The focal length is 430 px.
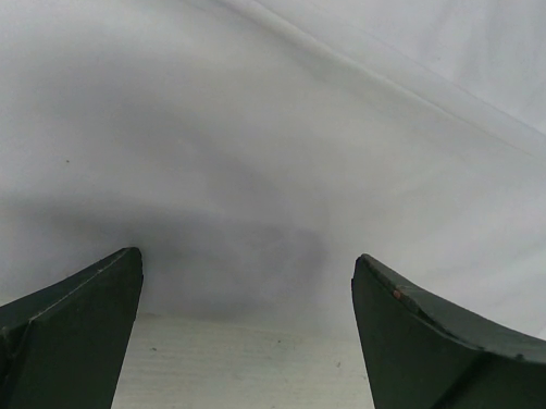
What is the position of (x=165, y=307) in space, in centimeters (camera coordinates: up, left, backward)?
(-3.9, 4.1, -16.0)

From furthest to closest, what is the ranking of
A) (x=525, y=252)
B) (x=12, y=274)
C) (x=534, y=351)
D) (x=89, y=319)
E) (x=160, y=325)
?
(x=525, y=252) → (x=160, y=325) → (x=12, y=274) → (x=89, y=319) → (x=534, y=351)

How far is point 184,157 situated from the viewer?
0.147 m

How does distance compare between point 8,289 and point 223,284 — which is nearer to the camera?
point 8,289

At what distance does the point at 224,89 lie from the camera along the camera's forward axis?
0.145 meters

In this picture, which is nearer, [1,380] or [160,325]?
[1,380]

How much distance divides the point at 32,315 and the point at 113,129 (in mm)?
69

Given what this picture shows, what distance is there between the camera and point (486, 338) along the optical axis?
0.077 metres

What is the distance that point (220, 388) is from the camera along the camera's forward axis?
181mm

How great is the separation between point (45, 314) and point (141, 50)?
85 millimetres

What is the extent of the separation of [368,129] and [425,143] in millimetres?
29

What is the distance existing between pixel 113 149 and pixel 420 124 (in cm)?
12.0

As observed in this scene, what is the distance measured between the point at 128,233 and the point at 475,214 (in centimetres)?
15.6

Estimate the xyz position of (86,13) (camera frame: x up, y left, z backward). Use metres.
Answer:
(0.056, 0.055, -0.124)

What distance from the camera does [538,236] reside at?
0.225 m

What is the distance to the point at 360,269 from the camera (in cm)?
13.8

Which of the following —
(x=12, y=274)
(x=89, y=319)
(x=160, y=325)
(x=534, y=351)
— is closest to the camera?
(x=534, y=351)

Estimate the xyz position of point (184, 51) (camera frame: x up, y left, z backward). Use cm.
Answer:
(4.9, 2.8, -13.7)

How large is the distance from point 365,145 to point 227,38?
6.7 centimetres

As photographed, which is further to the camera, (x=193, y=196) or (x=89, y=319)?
(x=193, y=196)

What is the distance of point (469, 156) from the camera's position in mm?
192

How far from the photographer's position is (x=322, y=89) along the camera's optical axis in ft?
0.517

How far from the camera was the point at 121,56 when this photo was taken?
0.428 ft
